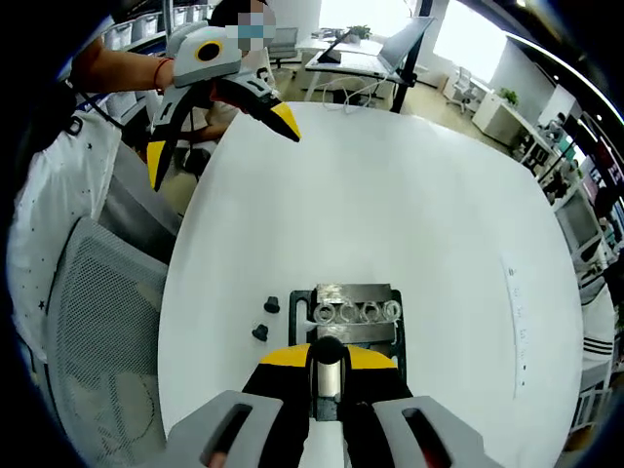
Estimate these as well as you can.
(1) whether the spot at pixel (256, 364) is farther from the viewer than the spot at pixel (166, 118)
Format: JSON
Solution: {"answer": true}
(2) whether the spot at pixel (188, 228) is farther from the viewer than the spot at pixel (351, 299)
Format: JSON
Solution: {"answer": true}
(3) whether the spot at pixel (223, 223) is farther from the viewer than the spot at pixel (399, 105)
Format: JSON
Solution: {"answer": false}
